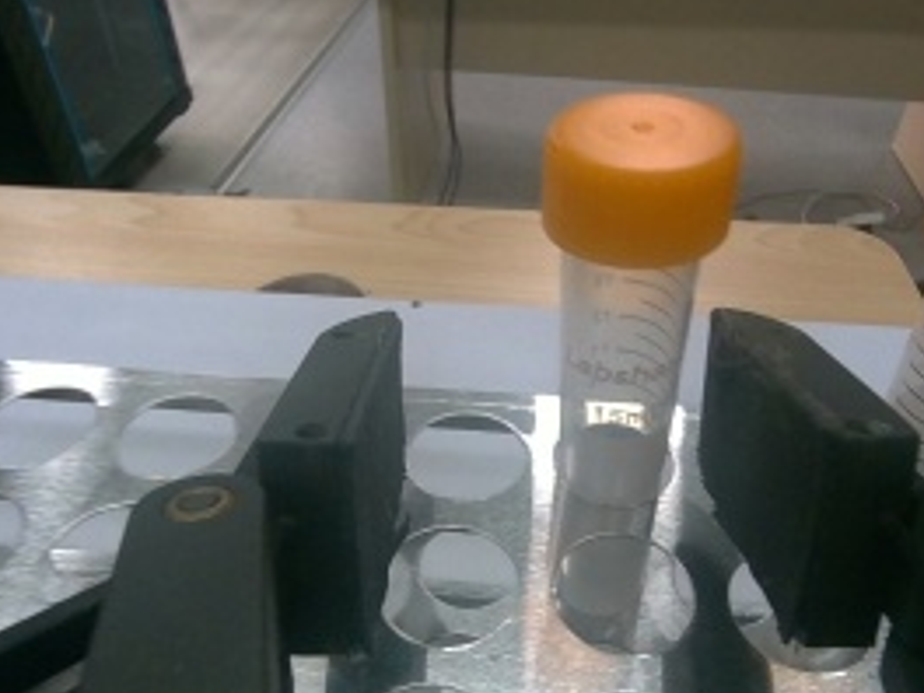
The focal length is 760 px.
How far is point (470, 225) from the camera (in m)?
0.348
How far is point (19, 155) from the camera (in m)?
1.302
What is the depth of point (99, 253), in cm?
32.9
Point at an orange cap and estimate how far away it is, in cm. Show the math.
Position in the image: (642, 159)
Edges: (544, 182), (736, 182)
Apparent size = 736 - 544 = 192 px
Real size ≈ 2.0 cm
Distance = focal length · real size / apparent size = 760 · 2.0 / 192 = 7.9 cm
